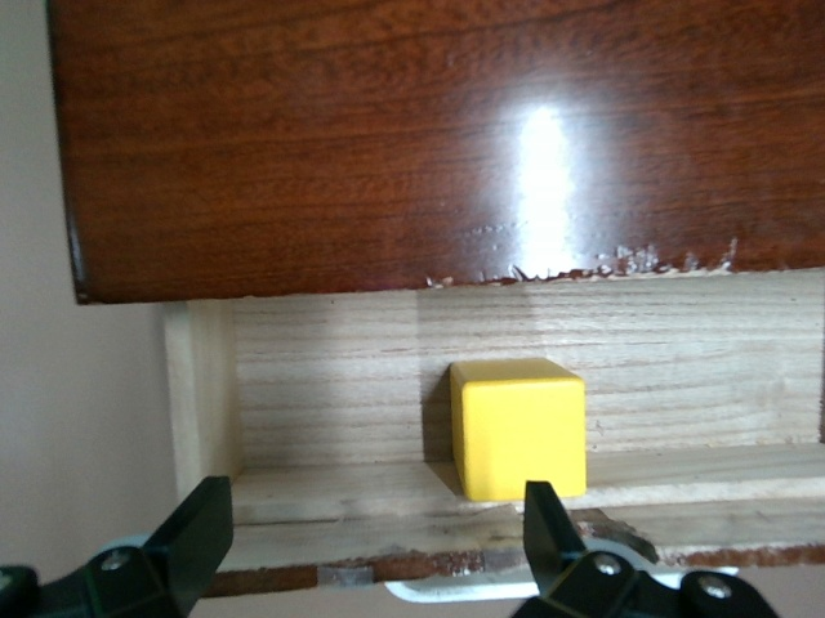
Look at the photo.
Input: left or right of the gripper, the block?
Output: right
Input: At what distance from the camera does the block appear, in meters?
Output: 0.196 meters
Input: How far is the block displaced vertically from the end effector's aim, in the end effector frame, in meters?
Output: 0.018 meters up
